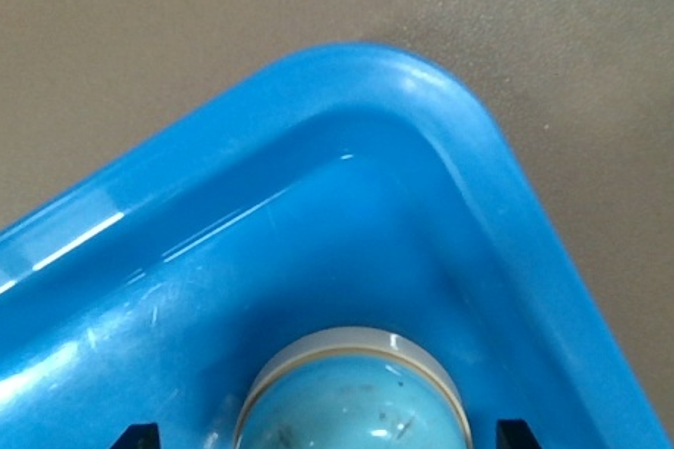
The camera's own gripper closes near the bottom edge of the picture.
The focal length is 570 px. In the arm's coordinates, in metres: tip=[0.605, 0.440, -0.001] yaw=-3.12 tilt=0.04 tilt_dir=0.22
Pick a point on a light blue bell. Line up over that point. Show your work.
Light blue bell: at (359, 399)
Where the gripper would land: (327, 431)
Gap right in the image ≈ 0.012 m
Gap up in the image ≈ 0.025 m
Image right, in the arm's axes = (cos(yaw), sin(yaw)) = (cos(-3.12), sin(-3.12)) = (-1.000, -0.022)
Image up, in the arm's axes = (-sin(yaw), cos(yaw)) = (0.022, -1.000)
Move = gap right · image right + gap up · image up = 0.012 · (-1.000, -0.022) + 0.025 · (0.022, -1.000) = (-0.011, -0.025) m
New position = tip + move = (0.605, 0.440) + (-0.011, -0.025) = (0.594, 0.415) m
Length of the move = √((-0.011)² + (-0.025)²) = 0.027 m
Already lined up (within 0.02 m)? 0.027 ≥ 0.02, so no
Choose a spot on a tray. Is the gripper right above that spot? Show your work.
Tray: at (377, 68)
Where the gripper would land: (327, 431)
Gap right in the image ≈ 0.016 m
Gap up in the image ≈ 0.097 m
Image right, in the arm's axes = (cos(yaw), sin(yaw)) = (cos(-3.12), sin(-3.12)) = (-1.000, -0.022)
Image up, in the arm's axes = (-sin(yaw), cos(yaw)) = (0.022, -1.000)
Move = gap right · image right + gap up · image up = 0.016 · (-1.000, -0.022) + 0.097 · (0.022, -1.000) = (-0.014, -0.097) m
New position = tip + move = (0.605, 0.440) + (-0.014, -0.097) = (0.591, 0.343) m
Length of the move = √((-0.014)² + (-0.097)²) = 0.098 m
Lined up (within 0.02 m)? 0.098 ≥ 0.02, so no
